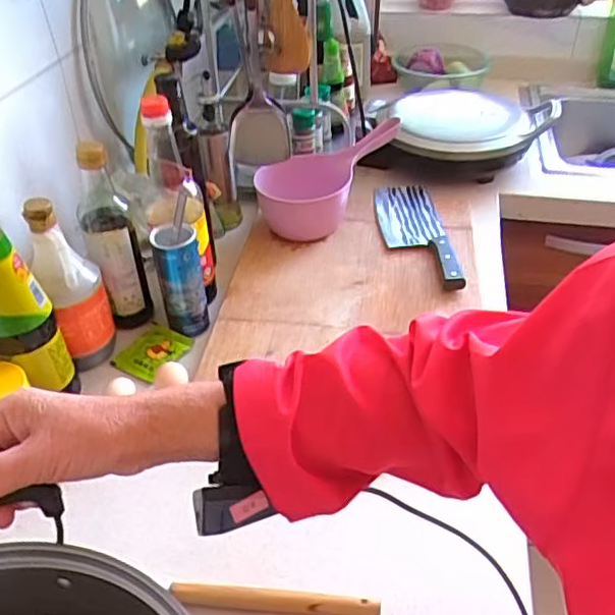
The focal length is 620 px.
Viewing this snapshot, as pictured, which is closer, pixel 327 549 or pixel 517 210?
pixel 327 549

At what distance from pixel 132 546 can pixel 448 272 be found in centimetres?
50.3

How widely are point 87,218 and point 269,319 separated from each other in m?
0.253

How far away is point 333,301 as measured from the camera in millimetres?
800

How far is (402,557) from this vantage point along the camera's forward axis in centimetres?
55.6

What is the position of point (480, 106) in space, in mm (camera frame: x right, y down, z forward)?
(297, -346, 1065)

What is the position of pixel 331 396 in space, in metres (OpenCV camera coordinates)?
(0.014, 0.053, 0.369)

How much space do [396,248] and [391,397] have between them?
1.707 ft

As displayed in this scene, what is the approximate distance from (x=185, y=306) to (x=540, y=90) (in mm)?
984

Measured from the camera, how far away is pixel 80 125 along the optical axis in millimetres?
838

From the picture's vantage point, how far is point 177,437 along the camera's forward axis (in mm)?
369

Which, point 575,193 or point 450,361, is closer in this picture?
point 450,361

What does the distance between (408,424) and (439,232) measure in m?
0.567

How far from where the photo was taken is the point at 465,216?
100.5 centimetres

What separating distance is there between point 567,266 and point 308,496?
2.835ft

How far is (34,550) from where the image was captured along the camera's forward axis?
0.362 m

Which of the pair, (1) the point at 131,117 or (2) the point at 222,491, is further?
(1) the point at 131,117

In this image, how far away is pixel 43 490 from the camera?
1.167 feet

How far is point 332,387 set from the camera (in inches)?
14.53

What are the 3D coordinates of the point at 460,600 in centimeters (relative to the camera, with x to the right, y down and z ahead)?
(13.1, 25.0, 52.8)

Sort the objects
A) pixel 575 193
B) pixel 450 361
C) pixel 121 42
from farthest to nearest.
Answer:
pixel 575 193, pixel 121 42, pixel 450 361

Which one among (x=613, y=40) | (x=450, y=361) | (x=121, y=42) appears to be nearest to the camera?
(x=450, y=361)

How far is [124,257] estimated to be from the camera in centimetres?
74.6
